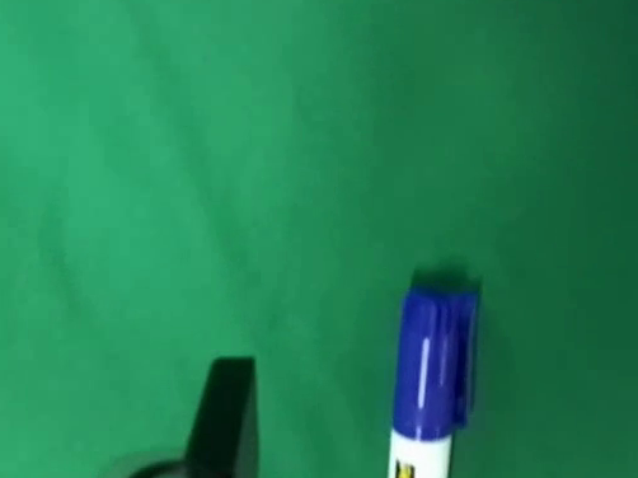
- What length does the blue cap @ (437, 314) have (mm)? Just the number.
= 38
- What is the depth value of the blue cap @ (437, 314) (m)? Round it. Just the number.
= 0.23
